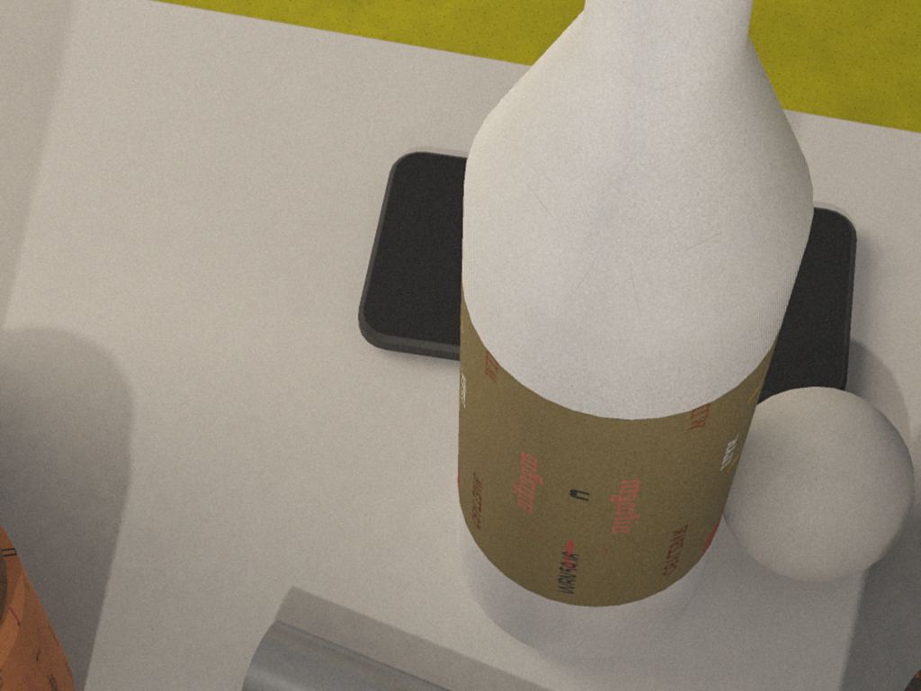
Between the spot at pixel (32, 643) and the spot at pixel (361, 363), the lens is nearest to the spot at pixel (32, 643).
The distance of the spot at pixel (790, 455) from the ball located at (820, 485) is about 12 mm.
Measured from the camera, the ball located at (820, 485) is 515 mm away.
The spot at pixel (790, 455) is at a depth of 520 mm.
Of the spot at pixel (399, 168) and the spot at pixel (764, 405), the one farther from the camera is the spot at pixel (399, 168).
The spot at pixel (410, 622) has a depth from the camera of 551 mm.
